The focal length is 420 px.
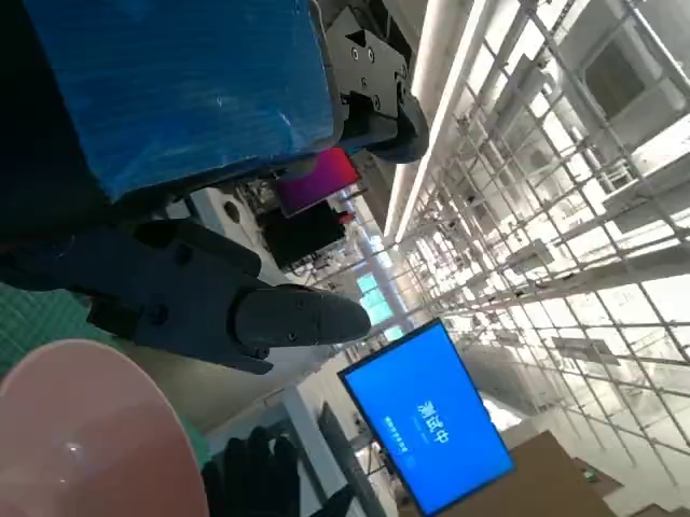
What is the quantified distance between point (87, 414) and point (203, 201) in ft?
3.250

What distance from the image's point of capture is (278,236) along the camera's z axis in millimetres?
1851

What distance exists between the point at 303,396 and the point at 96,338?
717 millimetres

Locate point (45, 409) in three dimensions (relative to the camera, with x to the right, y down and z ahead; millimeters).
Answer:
(-194, 97, 273)

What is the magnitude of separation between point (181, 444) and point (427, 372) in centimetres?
94.1

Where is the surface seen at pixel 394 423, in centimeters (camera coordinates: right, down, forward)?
(14.1, 45.4, 117.7)

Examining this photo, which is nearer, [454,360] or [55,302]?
[55,302]

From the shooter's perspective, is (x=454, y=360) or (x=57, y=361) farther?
(x=454, y=360)

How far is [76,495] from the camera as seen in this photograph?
0.314 meters

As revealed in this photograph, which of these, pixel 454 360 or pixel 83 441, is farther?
pixel 454 360

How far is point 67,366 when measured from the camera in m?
0.260

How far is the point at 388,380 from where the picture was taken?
118.1 centimetres

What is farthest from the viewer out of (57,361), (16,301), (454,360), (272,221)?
(272,221)

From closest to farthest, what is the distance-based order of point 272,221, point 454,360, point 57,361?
1. point 57,361
2. point 454,360
3. point 272,221

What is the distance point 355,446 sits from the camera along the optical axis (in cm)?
121.3

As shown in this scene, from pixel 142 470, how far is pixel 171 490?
0.028 m

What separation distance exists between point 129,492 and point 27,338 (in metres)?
0.164

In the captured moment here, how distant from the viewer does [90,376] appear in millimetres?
286

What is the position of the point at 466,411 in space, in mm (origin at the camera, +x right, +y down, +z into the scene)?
(349, 429, 1198)

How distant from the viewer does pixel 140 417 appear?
1.080 feet

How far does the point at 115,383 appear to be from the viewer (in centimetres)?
30.6

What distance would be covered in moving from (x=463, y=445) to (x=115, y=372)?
1.117 m

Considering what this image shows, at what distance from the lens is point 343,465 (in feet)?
3.660
